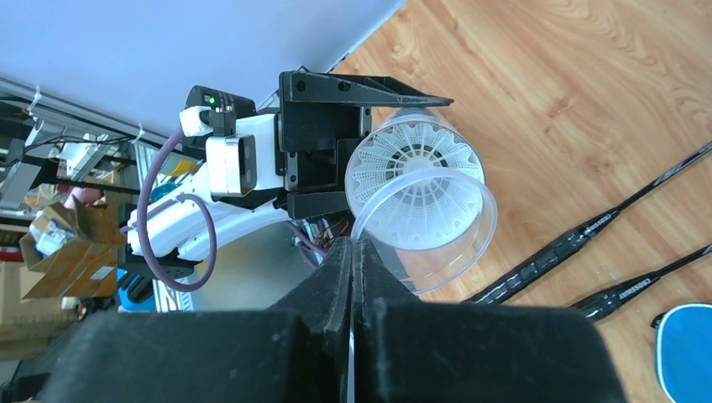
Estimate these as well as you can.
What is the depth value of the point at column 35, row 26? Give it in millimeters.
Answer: The estimated depth of the point at column 35, row 26 from the camera is 486 millimeters.
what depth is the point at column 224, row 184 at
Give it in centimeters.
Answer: The point at column 224, row 184 appears at a camera distance of 25.0 centimeters.
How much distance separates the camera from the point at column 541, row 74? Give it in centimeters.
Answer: Relative to the camera, the point at column 541, row 74 sits at a depth of 47.0 centimeters.
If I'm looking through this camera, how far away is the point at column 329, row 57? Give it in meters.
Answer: From where the picture was taken, the point at column 329, row 57 is about 0.730 meters away.
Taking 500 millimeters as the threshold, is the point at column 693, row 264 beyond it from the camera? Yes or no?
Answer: no
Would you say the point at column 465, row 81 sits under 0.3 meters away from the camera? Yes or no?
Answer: no
